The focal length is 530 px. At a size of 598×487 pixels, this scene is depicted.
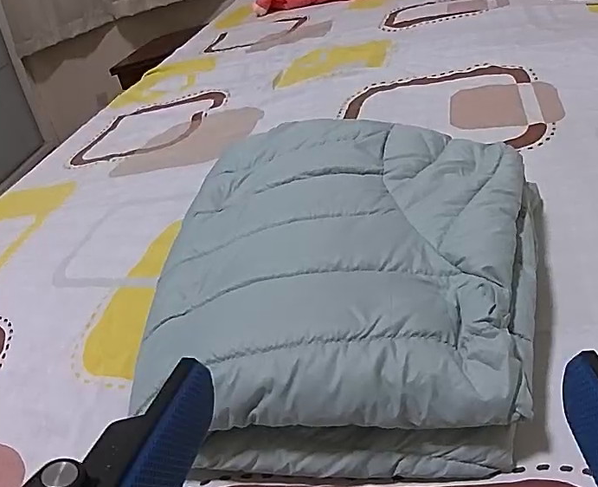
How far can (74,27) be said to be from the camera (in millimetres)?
2162

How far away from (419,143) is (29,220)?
0.537 metres

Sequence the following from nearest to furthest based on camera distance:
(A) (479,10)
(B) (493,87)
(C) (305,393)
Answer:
(C) (305,393)
(B) (493,87)
(A) (479,10)

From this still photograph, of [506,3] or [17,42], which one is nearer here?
[506,3]

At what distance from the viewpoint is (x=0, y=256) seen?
1.971ft

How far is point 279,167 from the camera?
400 mm

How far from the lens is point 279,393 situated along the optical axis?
24.2 cm

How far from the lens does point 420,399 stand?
23.4cm

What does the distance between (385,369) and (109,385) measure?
23.4cm

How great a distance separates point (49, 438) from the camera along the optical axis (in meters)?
0.343

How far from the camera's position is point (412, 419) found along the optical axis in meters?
0.236

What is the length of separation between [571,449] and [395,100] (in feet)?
1.691

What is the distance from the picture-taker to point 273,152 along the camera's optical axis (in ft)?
1.413

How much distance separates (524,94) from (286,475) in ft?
1.707

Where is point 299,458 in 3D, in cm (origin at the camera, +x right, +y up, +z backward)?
(-0.3, -11.2, -26.4)

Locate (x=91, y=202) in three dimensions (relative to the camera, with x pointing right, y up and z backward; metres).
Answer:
(-0.270, 0.050, -0.649)

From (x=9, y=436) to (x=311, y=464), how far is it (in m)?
0.253

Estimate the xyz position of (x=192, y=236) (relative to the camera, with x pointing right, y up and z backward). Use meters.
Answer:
(-0.077, 0.005, -0.379)

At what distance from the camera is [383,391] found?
0.775ft

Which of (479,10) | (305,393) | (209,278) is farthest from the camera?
(479,10)

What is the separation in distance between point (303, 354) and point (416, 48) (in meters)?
0.713

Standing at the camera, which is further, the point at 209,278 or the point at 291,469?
the point at 209,278
